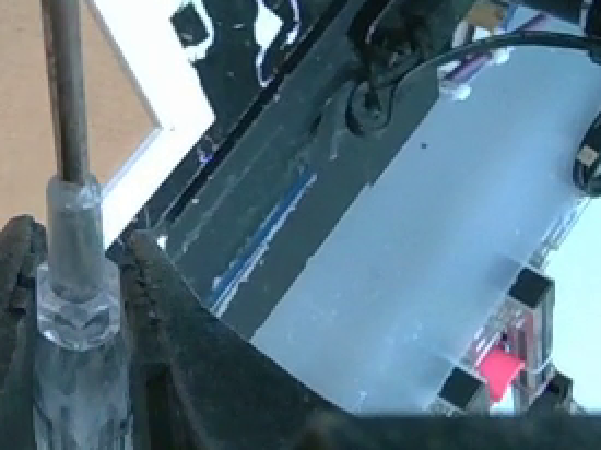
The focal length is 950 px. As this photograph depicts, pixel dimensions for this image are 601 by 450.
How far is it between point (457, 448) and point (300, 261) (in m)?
0.441

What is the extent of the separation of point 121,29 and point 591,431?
226 millimetres

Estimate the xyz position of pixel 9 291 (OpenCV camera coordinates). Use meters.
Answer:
(-0.033, 0.008, 0.105)

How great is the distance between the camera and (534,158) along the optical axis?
731 mm

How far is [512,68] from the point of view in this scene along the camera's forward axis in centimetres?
59.8

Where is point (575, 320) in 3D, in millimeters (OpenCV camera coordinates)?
(632, 215, 2460)

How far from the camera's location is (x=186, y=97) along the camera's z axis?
288mm

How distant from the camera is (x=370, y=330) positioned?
623 mm

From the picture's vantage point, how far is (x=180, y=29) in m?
0.308

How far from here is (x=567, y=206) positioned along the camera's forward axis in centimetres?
89.3

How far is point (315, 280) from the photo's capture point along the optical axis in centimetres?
50.8

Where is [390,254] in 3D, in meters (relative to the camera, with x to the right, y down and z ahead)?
(0.049, 0.016, 0.583)

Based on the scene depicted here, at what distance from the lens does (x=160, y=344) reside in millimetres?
94

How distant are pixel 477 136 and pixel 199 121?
1.093 ft

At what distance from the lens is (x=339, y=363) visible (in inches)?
23.75

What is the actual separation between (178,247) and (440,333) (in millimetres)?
418
